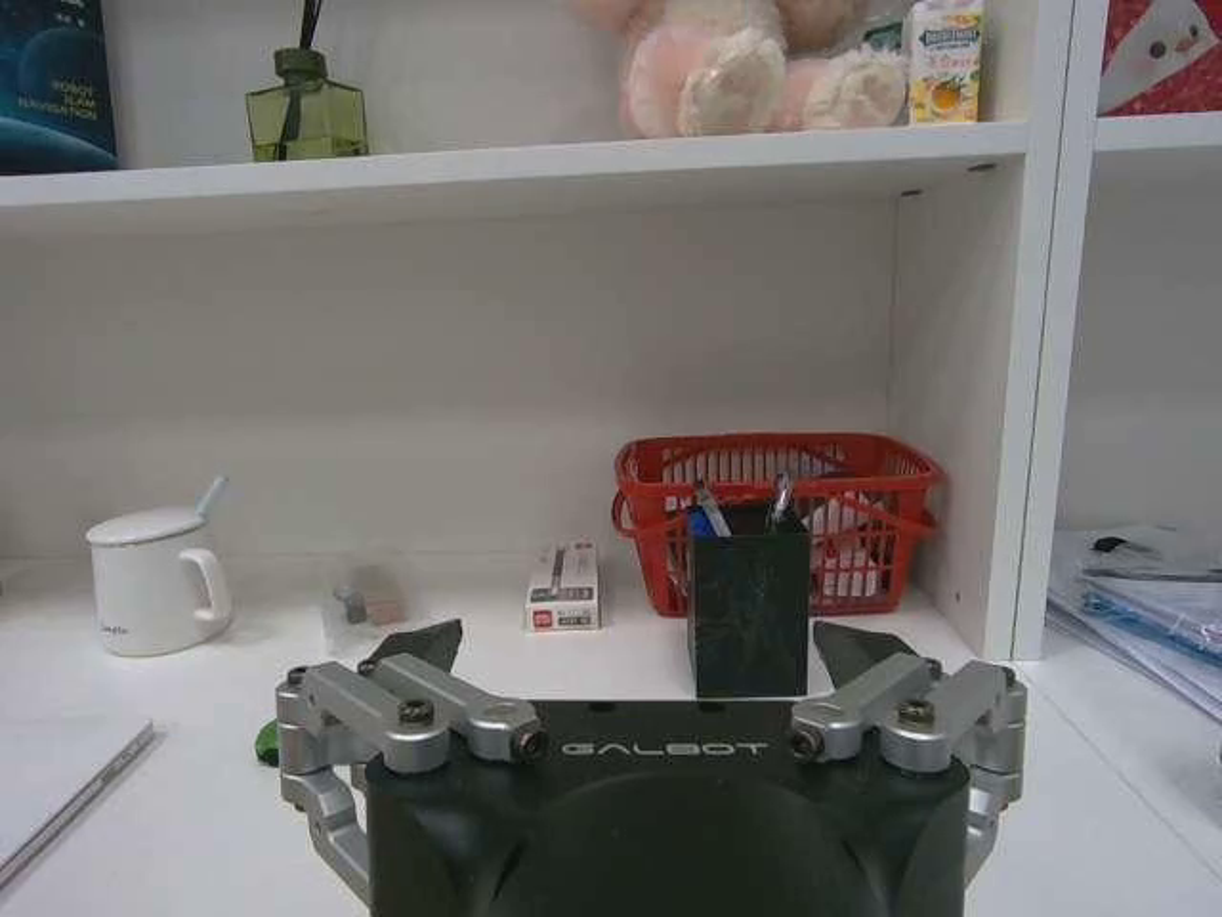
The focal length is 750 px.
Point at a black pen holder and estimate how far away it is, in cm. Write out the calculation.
Location: (747, 600)
Opposite edges: (690, 612), (808, 612)
Span in the image = 808 - 690 = 118 px
Physical span ≈ 7.4 cm
Distance from the camera = focal length × physical span / span in the image = 750 × 7.4 / 118 = 47.0 cm
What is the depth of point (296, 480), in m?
0.77
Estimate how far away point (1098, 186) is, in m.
0.60
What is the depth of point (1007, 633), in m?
0.51
